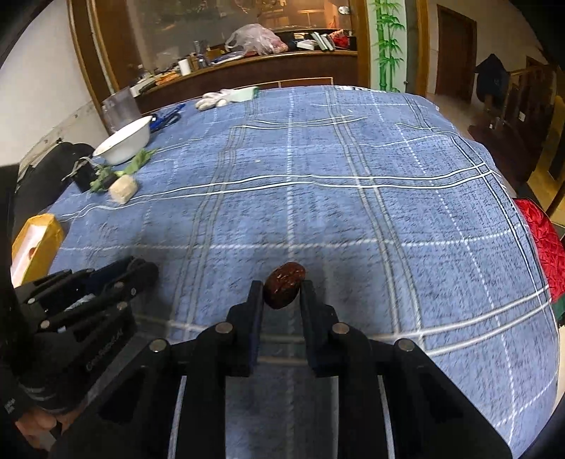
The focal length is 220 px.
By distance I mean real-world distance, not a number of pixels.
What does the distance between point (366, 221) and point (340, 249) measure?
1.31 inches

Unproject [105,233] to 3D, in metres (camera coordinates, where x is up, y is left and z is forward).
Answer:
(0.000, 0.203, 0.194)

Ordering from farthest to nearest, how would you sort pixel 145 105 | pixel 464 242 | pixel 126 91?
pixel 145 105 > pixel 126 91 > pixel 464 242

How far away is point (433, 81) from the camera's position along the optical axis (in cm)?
230.5

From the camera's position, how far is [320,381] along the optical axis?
0.093 m

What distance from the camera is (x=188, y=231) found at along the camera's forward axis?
0.576ft

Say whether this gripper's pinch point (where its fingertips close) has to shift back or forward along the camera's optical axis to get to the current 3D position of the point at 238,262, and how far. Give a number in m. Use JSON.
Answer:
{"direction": "forward", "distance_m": 0.020}

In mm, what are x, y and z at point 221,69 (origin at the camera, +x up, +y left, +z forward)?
(577, 205, 589)

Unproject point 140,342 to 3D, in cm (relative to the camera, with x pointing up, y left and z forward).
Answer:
(-7.7, 9.8, 11.5)

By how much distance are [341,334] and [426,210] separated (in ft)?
0.468

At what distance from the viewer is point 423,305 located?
106 millimetres

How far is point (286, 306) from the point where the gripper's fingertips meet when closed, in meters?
0.009

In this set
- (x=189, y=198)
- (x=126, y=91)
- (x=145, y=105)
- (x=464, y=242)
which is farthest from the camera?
(x=145, y=105)

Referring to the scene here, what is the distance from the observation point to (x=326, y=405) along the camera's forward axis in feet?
0.273

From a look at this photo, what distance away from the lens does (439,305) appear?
0.103m

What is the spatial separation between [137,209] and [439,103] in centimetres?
375.1

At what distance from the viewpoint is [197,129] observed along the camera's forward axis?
326 millimetres

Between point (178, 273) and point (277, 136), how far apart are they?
205mm

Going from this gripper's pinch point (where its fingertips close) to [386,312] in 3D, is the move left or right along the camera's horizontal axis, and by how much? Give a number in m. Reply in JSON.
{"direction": "right", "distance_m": 0.061}

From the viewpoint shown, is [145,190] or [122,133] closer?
[145,190]

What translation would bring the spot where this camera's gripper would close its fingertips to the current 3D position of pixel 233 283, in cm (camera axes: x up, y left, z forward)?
(0.3, 3.2, 1.0)

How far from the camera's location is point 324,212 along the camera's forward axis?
0.168 m

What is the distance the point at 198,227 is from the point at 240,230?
0.040 m

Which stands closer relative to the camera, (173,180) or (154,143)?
(173,180)

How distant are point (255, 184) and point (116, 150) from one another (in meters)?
0.290

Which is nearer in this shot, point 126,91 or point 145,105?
point 126,91

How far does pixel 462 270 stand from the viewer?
0.112m
